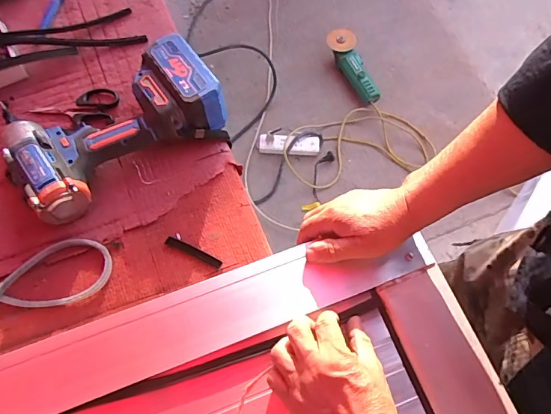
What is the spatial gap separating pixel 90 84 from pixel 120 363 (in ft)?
1.230

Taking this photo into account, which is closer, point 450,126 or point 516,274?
point 516,274

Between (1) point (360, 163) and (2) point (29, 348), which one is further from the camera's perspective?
(1) point (360, 163)

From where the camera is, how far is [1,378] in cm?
40.1

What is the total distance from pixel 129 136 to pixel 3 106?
19.4 centimetres

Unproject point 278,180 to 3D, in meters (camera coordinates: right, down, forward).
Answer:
(0.010, -0.082, 1.309)

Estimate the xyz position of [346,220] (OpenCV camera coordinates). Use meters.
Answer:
(0.073, 0.013, 0.438)

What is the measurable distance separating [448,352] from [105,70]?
1.819ft

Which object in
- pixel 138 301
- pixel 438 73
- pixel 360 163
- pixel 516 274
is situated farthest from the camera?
pixel 438 73

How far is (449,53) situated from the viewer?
154.3cm

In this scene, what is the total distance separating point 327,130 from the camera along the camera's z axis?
1393 millimetres

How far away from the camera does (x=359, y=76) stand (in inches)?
55.78

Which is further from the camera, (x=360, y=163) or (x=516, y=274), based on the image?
(x=360, y=163)

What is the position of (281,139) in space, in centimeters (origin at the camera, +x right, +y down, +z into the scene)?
(2.0, -21.2, 133.4)

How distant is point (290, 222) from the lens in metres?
1.256

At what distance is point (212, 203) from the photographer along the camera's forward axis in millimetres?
519

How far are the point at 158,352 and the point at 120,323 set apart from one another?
4.9 cm

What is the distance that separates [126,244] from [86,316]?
88mm

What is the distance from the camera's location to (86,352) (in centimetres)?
41.9

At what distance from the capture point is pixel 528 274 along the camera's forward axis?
51.7cm

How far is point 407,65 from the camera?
1520mm

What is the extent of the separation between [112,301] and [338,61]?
1.229m

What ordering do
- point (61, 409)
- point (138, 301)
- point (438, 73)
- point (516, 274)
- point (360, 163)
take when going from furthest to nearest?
point (438, 73), point (360, 163), point (516, 274), point (138, 301), point (61, 409)
